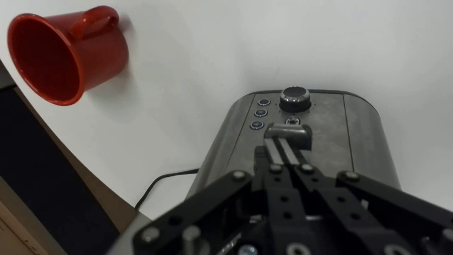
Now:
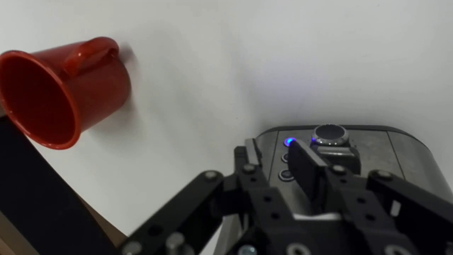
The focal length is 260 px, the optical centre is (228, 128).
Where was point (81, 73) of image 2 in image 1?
[86, 37]
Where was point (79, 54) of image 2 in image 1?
[84, 19]
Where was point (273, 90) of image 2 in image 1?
[253, 60]
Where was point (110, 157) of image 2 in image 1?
[108, 121]
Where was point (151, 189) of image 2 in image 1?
[145, 151]
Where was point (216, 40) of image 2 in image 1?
[205, 14]
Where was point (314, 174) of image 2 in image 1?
on the gripper
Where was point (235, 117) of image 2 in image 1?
[221, 85]
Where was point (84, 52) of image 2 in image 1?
[88, 18]
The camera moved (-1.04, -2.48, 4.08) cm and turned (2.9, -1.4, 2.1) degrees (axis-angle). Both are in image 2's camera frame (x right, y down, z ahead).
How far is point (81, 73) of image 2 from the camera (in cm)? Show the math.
In image 1: (86, 37)
Lens distortion: small
With the camera's turn undone = (86, 37) rotated by (-2.9, 1.4, -2.1) degrees = (93, 58)
Disparity in y = 58 − 73 = -15 px
Pixels from centre = 58 − 128 = -70 px
Depth = (focal length × move down − pixels from centre × move ahead) / disparity = (260 × (-2.48) − (-70) × 4.08) / (-15) = (-644.8 − (-285.6)) / (-15) = -359.2 / (-15) = 23.9 cm
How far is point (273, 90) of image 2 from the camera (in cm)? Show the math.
In image 1: (253, 60)
Lens distortion: small
With the camera's turn undone = (253, 60) rotated by (-2.9, 1.4, -2.1) degrees = (257, 73)
Disparity in y = 73 − 90 = -17 px
Pixels from centre = 73 − 128 = -55 px
Depth = (focal length × move down − pixels from centre × move ahead) / disparity = (260 × (-2.48) − (-55) × 4.08) / (-17) = (-644.8 − (-224.4)) / (-17) = -420.4 / (-17) = 24.7 cm
